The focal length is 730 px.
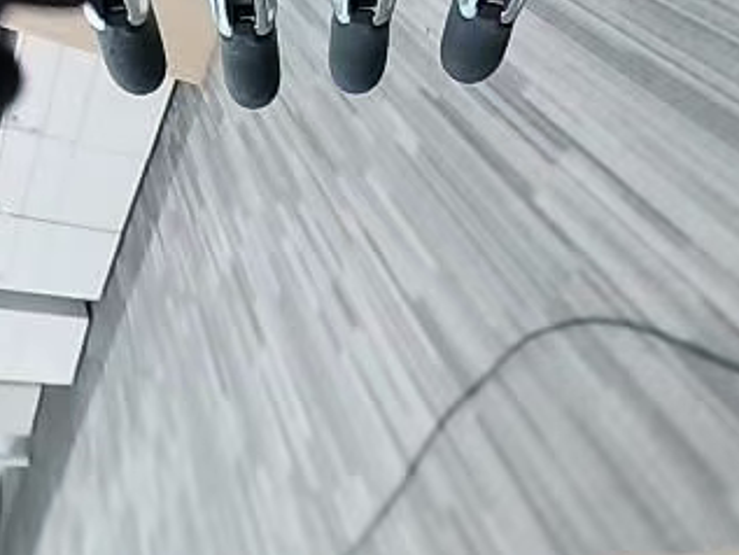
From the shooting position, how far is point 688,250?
839 millimetres

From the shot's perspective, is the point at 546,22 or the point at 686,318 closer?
the point at 686,318

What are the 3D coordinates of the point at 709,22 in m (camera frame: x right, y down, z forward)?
(0.347, -0.268, 0.846)

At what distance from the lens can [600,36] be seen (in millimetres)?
942

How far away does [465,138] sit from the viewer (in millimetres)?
1088

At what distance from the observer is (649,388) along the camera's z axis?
2.838 ft

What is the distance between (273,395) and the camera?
4.549ft

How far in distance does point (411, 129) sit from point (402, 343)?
0.334 metres

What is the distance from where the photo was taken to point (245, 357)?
4.854 feet

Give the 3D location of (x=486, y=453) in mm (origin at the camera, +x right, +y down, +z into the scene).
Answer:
(145, 229, 1020)

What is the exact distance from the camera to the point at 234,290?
1547 mm

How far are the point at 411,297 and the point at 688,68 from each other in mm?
465

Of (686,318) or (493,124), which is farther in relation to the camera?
(493,124)

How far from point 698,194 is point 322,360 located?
65.2cm

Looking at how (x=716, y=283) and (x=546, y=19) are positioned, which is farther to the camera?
(x=546, y=19)

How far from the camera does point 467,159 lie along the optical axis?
3.545ft

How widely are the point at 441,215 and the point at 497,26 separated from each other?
0.938m

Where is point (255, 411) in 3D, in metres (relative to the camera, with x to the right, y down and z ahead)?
(-0.225, 0.264, 1.432)

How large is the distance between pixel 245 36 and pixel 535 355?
85.1 centimetres

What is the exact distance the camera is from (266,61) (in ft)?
0.592

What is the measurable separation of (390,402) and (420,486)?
12.5 centimetres
